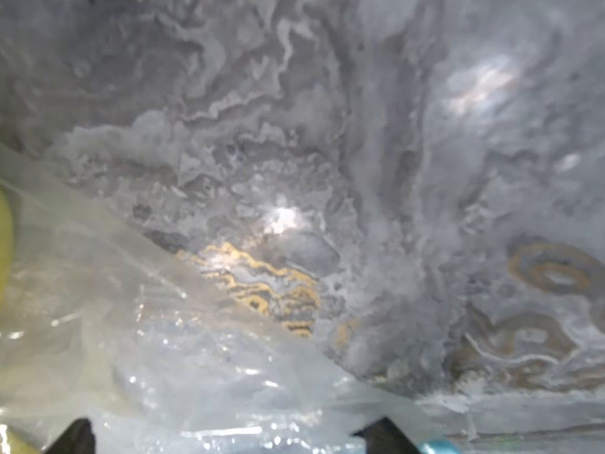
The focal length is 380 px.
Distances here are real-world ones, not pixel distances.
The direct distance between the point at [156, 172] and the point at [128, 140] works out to 0.8 cm.
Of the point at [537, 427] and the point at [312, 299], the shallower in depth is the point at [312, 299].
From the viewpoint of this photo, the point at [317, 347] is 10.3 cm away.
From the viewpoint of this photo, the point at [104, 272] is 9.0 cm away.
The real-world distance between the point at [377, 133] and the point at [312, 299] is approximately 4.1 cm.
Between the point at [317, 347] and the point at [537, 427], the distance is 6.2 cm.
